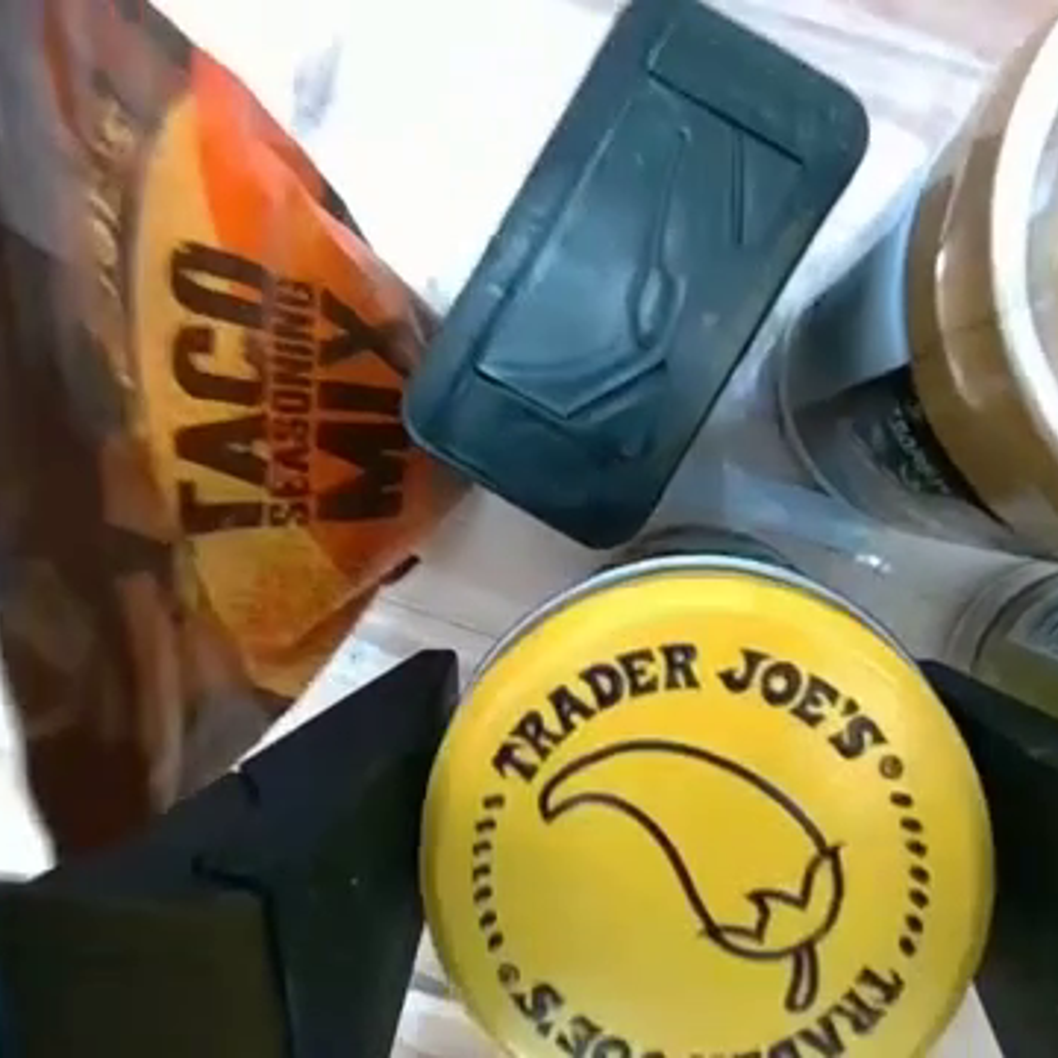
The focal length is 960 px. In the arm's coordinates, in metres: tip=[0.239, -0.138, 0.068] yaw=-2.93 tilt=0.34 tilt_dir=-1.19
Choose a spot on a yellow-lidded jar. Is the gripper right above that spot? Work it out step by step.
Yellow-lidded jar: pixel (712, 833)
Where the gripper would land: (684, 697)
Error right in the image: about 0.001 m
Error up in the image: about -0.004 m
Image right, in the arm's axes = (cos(yaw), sin(yaw)) = (cos(-2.93), sin(-2.93)) = (-0.978, -0.210)
Image up, in the arm's axes = (-sin(yaw), cos(yaw)) = (0.210, -0.978)
Move = error right * image right + error up * image up = 0.001 * (-0.978, -0.210) + (-0.004) * (0.210, -0.978) = (-0.002, 0.004) m
Target = tip + move = (0.239, -0.138) + (-0.002, 0.004) = (0.237, -0.134) m
Length of the move = sqrt((-0.002)^2 + 0.004^2) = 0.004 m
Lined up (within 0.02 m)? 0.004 < 0.02, so yes
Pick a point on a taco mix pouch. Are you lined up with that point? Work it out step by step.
Taco mix pouch: pixel (210, 442)
Where the gripper would land: (684, 697)
Error right in the image: about -0.053 m
Error up in the image: about 0.029 m
Image right, in the arm's axes = (cos(yaw), sin(yaw)) = (cos(-2.93), sin(-2.93)) = (-0.978, -0.210)
Image up, in the arm's axes = (-sin(yaw), cos(yaw)) = (0.210, -0.978)
Move = error right * image right + error up * image up = -0.053 * (-0.978, -0.210) + 0.029 * (0.210, -0.978) = (0.058, -0.017) m
Target = tip + move = (0.239, -0.138) + (0.058, -0.017) = (0.297, -0.155) m
Length of the move = sqrt(0.058^2 + (-0.017)^2) = 0.060 m
Lined up (within 0.02 m)? 0.060 >= 0.02, so no
